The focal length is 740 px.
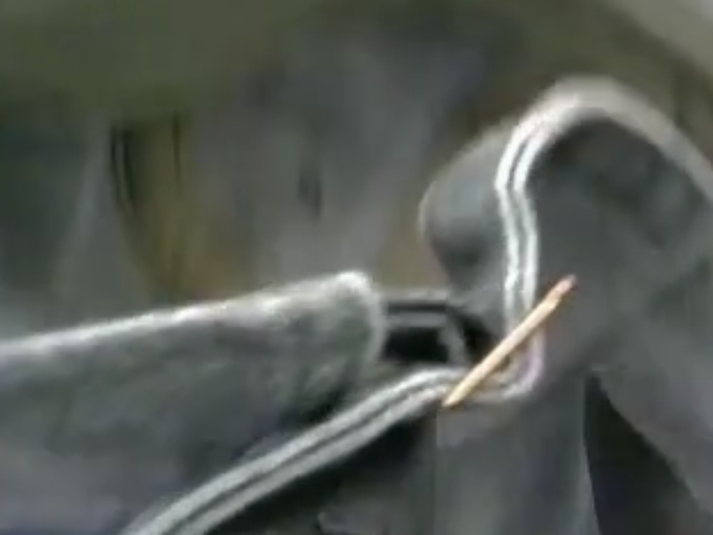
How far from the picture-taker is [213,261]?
0.165m

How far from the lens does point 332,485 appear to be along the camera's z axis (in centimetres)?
7.0

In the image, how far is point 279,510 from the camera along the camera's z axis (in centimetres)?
6.6

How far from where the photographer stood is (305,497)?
6.8cm

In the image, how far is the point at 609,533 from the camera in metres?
0.090

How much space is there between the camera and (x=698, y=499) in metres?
0.066

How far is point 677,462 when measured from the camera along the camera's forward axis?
7.2 centimetres

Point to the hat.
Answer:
[481,346]
